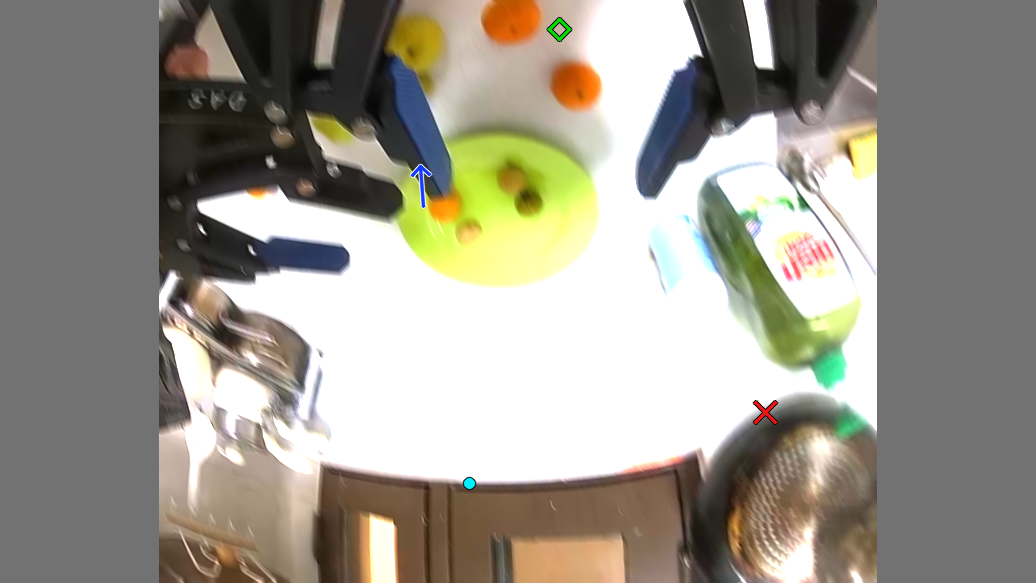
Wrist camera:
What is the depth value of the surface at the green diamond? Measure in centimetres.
approximately 19.9 centimetres
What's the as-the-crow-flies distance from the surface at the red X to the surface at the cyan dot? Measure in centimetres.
approximately 41.3 centimetres
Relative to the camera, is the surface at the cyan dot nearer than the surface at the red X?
no
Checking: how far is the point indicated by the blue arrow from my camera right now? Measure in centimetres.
approximately 9.4 centimetres
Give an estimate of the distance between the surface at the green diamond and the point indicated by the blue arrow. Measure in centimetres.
approximately 20.9 centimetres
